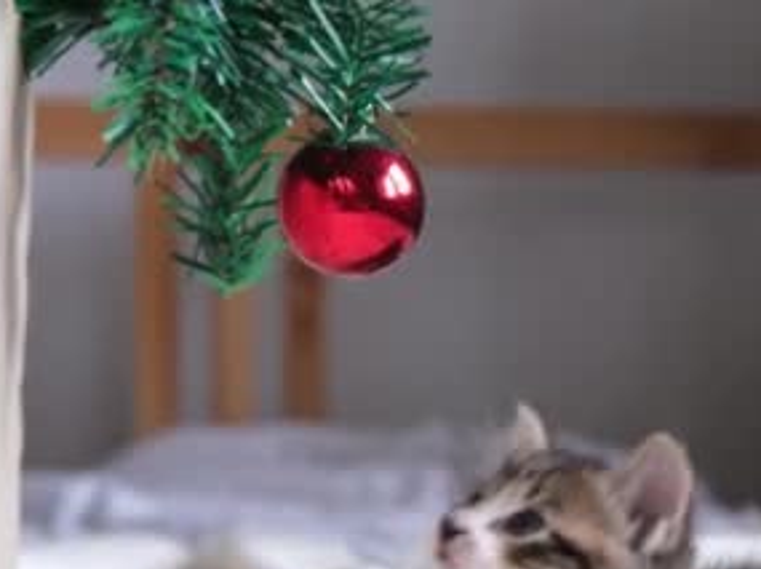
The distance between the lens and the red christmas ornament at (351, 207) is 0.8 m.
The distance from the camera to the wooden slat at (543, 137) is 1.9 m.
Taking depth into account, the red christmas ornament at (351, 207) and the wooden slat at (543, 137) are 1.1 m apart.
